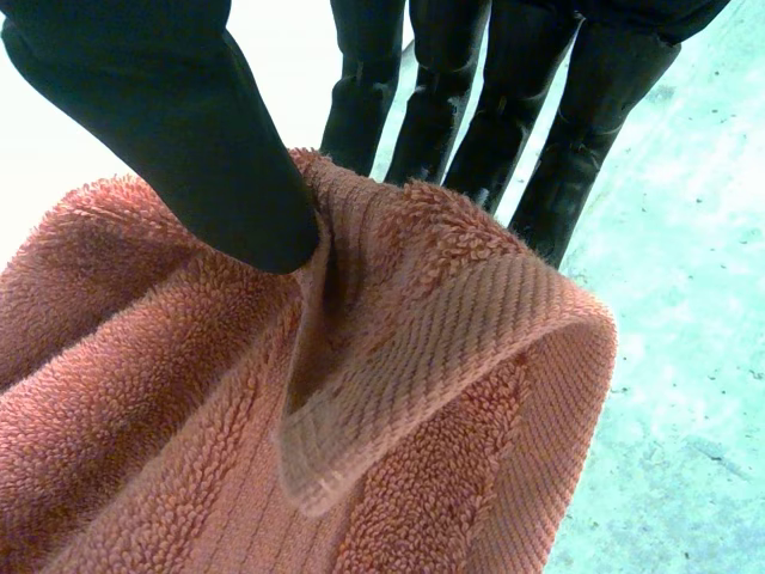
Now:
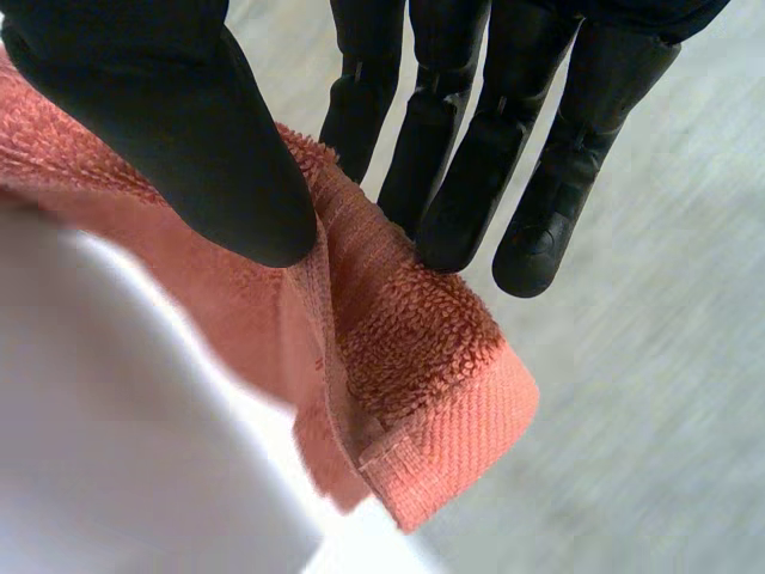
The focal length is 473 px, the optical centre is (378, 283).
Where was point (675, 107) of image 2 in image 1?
[622, 351]
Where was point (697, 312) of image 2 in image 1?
[681, 553]
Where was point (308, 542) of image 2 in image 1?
out of view
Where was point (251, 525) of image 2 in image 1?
out of view
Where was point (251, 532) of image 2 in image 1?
out of view
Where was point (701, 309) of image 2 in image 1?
[684, 549]
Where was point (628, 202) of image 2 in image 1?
[597, 441]
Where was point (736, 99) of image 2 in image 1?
[671, 344]
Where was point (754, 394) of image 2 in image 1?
out of view
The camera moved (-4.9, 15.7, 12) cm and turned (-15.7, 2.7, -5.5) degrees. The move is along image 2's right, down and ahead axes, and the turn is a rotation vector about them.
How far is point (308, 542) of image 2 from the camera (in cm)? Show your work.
Same point in image 1: out of view, so can't triangulate
Estimated depth ≈ 45.2 cm
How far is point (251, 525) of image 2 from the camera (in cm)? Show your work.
Same point in image 1: out of view, so can't triangulate
Estimated depth ≈ 41.1 cm
